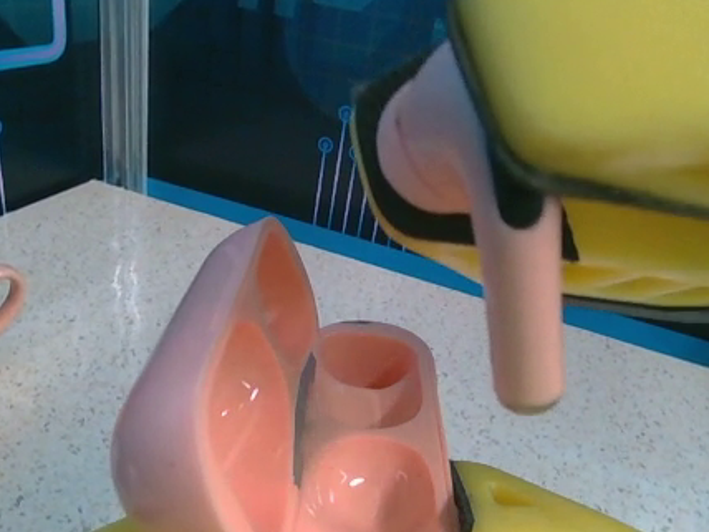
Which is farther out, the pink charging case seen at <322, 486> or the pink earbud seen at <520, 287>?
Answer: pink charging case
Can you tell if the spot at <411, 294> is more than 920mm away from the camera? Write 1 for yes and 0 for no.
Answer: 0
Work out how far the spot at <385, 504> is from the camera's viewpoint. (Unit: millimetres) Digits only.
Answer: 72
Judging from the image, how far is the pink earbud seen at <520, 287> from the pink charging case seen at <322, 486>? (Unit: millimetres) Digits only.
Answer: 39
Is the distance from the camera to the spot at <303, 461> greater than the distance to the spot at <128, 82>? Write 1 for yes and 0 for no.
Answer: 0
